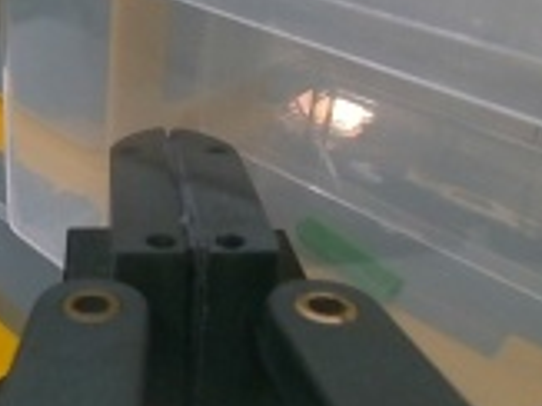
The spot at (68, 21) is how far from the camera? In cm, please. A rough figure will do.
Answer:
Seen from the camera, the spot at (68, 21) lies at a depth of 14 cm.
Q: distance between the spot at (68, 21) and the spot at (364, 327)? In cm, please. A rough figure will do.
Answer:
A string stretched from the spot at (68, 21) to the spot at (364, 327) would measure 9 cm.
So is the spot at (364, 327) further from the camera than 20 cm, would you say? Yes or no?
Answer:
No.
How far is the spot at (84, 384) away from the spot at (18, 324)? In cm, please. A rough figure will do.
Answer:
From the spot at (84, 384) to the spot at (18, 324) it is 20 cm.
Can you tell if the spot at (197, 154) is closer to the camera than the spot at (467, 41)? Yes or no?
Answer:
No.
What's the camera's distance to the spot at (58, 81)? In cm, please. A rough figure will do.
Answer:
In this image, the depth of the spot at (58, 81) is roughly 15 cm.
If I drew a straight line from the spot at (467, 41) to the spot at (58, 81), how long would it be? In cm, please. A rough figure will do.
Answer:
A straight line from the spot at (467, 41) to the spot at (58, 81) would be 10 cm long.
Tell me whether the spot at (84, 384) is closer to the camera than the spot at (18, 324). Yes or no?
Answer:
Yes.
